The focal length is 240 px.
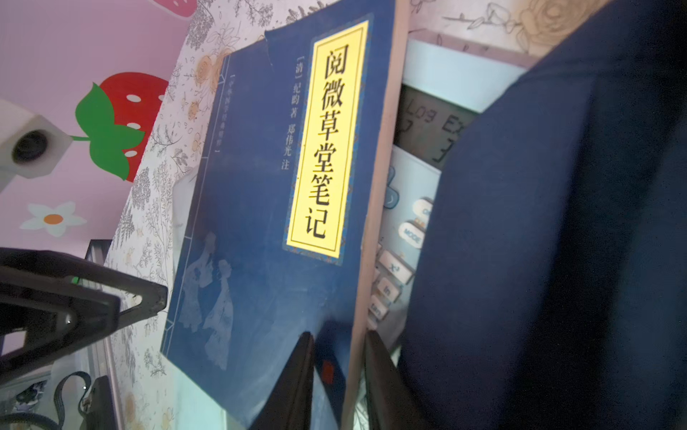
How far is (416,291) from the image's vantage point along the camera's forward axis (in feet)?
0.244

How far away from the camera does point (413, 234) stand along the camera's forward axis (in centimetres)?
9.5

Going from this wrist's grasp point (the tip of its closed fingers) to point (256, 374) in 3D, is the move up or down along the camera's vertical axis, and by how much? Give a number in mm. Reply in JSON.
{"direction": "down", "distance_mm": 20}

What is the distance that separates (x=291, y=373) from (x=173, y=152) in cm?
28.0

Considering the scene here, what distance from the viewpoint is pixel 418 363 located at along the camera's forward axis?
6.8cm

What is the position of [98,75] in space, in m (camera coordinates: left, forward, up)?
(0.300, 0.300, 0.156)

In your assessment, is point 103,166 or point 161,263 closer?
point 161,263

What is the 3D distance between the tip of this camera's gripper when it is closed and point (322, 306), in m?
0.016

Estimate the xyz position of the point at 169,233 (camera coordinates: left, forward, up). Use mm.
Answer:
(178, 252, -23)

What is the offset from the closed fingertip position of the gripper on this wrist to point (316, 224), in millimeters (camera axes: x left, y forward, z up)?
(9, 9, 45)

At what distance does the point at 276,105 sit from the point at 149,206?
0.258m

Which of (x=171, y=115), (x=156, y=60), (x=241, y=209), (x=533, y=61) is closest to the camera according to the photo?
(x=533, y=61)

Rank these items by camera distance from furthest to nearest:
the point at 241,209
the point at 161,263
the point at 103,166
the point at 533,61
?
the point at 103,166 → the point at 161,263 → the point at 241,209 → the point at 533,61

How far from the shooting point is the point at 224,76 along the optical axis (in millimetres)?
163

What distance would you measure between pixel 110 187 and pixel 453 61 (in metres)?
0.499

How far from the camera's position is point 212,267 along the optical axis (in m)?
0.139

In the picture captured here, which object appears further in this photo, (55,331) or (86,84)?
(86,84)

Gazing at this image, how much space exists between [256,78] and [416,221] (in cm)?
12.0

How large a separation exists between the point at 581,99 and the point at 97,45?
0.441 metres

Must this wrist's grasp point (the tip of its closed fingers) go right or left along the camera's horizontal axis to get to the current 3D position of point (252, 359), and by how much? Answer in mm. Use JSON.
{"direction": "left", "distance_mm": 39}

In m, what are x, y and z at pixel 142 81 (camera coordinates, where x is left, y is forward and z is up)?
(0.270, 0.330, 0.165)

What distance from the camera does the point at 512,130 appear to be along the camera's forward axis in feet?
0.198

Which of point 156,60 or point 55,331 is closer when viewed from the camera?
point 55,331

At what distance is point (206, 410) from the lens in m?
0.143

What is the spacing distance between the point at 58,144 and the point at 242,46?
0.144 metres

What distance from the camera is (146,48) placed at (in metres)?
0.312

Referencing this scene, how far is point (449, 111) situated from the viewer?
9.5cm
